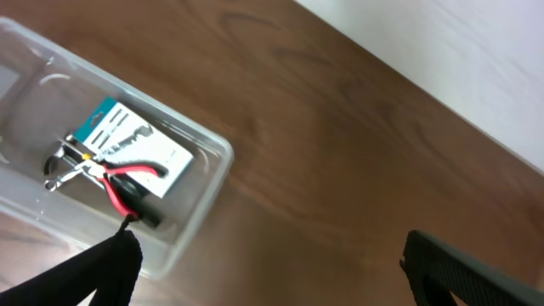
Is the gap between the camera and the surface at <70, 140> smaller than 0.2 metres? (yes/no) No
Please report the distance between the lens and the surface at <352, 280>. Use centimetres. It's roughly 47.4 centimetres from the lens.
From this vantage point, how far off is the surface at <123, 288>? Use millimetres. I'd estimate 85 millimetres.
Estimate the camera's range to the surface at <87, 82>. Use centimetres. Roughly 41.3 centimetres from the viewpoint.
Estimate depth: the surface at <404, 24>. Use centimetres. 42.8 centimetres, roughly.
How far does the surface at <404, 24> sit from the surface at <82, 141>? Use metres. Just about 0.508 metres.
